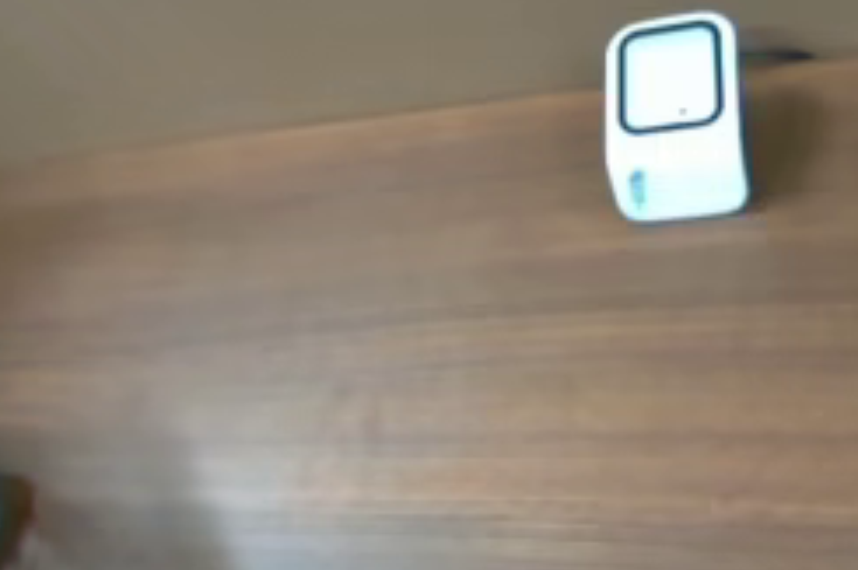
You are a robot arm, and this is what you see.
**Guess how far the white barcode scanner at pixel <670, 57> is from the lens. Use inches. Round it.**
~31 inches

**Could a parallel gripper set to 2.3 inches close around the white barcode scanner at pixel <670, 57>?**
nope

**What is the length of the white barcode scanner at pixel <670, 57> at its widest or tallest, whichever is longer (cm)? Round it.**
~14 centimetres

